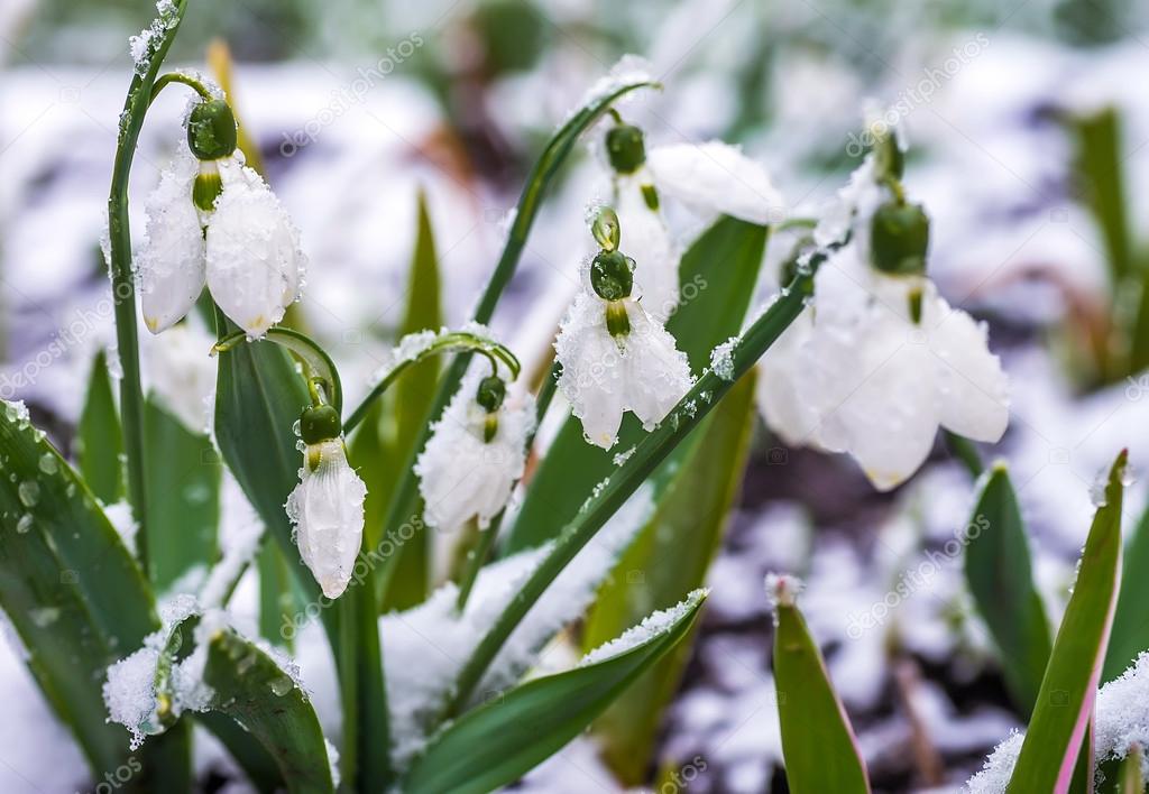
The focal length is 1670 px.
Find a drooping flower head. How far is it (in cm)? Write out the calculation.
Pixel: (879, 340)
Opposite edges: (875, 140), (890, 485)
Size in the image = sqrt((890 - 875)^2 + (485 - 140)^2) = 345 px
True size: about 4.9 cm
Distance from the camera = focal length * true size / size in the image = 1670 * 4.9 / 345 = 23.7 cm
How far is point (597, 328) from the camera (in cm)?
22.9
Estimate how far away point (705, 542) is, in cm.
32.5
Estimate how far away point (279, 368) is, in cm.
24.8
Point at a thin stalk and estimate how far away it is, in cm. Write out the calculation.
Pixel: (496, 283)
Opposite edges: (382, 596), (625, 85)
Size in the image = sqrt((625 - 382)^2 + (596 - 85)^2) = 566 px
True size: about 9.2 cm
Distance from the camera = focal length * true size / size in the image = 1670 * 9.2 / 566 = 27.1 cm
